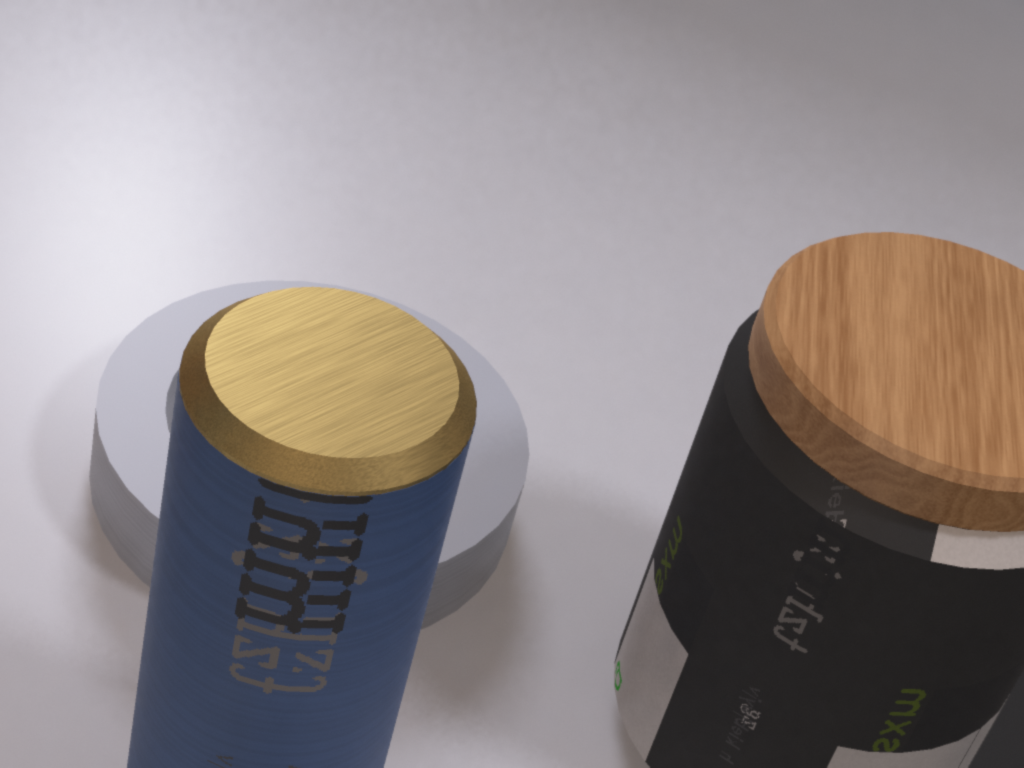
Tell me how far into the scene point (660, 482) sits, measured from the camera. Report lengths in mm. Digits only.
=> 545
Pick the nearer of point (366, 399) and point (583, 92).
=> point (366, 399)
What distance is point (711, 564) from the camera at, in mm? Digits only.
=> 423
